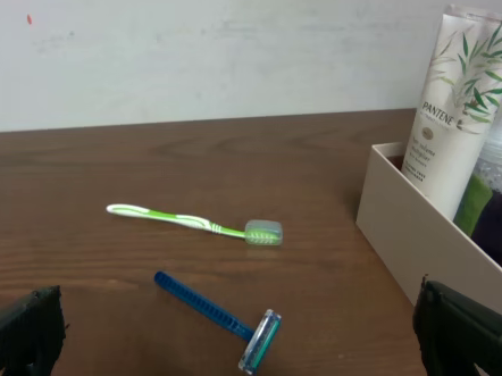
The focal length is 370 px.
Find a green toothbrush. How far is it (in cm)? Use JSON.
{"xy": [264, 232], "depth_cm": 35.5}
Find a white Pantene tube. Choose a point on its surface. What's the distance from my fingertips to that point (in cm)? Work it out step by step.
Where the fingertips would meet: pixel (228, 302), depth ≈ 9.5 cm
White Pantene tube: pixel (483, 36), depth ≈ 23.4 cm
Ahead = object depth - fingertip depth = 23.4 - 9.5 = 13.9 cm
Right of the fingertips ≈ 16.2 cm
Down from the fingertips ≈ -12.1 cm
Distance = sqrt(ahead^2 + right^2 + down^2) = sqrt(13.9^2 + 16.2^2 + (-12.1)^2) = 24.5 cm
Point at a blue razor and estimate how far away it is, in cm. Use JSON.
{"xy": [258, 336], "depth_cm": 25.9}
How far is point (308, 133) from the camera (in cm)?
57.0
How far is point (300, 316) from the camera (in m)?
0.288
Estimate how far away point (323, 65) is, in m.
0.594
